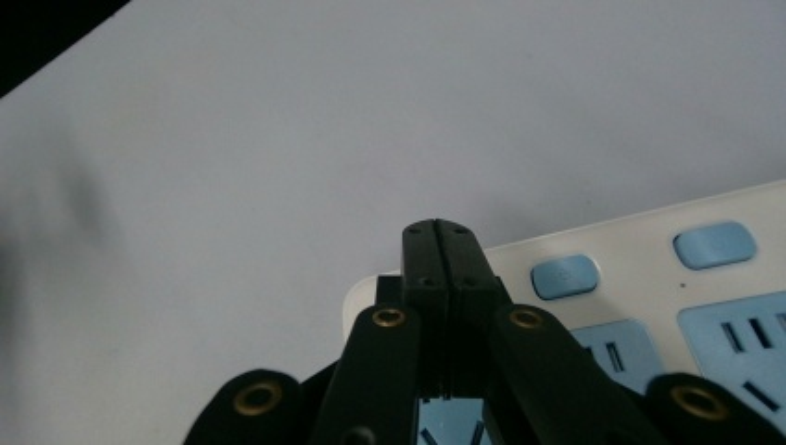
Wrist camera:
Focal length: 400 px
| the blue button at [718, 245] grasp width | 1 centimeter. |
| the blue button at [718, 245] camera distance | 11 centimeters. |
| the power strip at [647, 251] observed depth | 12 centimeters. |
